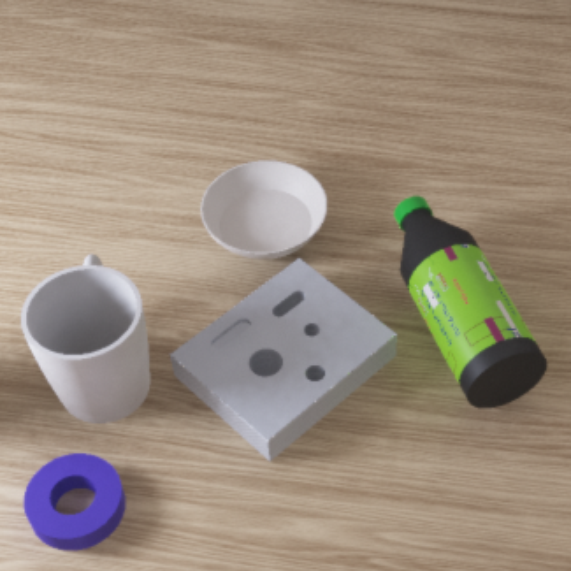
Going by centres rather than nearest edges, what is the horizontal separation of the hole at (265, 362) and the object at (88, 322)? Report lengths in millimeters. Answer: 126mm
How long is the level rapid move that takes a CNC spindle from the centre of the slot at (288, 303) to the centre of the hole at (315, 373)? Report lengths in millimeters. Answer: 70mm
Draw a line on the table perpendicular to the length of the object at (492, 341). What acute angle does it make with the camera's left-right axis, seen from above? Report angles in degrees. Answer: 15 deg
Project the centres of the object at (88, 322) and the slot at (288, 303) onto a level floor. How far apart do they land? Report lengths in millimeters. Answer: 153mm
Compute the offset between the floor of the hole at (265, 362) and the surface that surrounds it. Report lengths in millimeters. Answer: 24mm
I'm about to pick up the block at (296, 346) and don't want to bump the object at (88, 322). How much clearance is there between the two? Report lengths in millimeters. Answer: 16mm
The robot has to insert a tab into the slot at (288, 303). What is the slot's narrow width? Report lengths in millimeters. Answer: 11mm
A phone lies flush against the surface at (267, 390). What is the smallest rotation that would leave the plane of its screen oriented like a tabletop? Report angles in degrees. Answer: 0 deg
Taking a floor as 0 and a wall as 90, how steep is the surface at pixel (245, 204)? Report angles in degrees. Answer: 2 deg
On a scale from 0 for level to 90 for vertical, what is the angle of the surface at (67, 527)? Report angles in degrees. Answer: 1 deg
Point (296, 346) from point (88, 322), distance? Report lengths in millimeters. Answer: 160mm
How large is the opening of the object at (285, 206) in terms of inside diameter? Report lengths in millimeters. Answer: 103mm
